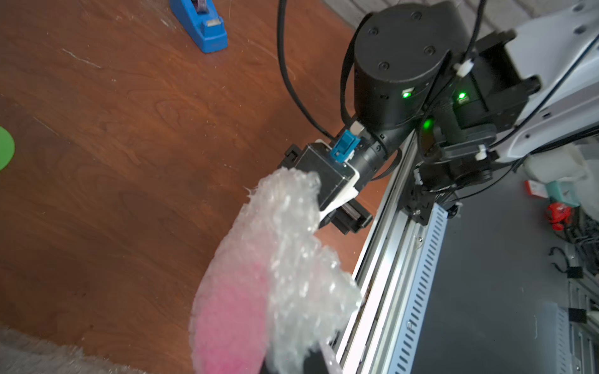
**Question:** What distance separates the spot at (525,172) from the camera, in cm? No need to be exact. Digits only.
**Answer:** 62

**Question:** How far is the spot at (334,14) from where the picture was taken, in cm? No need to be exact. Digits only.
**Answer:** 54

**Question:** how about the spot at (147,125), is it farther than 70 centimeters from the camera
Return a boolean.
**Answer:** False

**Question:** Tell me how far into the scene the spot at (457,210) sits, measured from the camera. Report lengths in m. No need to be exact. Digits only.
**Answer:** 0.48

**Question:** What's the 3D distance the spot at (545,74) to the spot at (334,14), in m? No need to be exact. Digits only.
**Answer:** 0.49

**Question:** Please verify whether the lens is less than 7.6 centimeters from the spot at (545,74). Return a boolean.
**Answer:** False

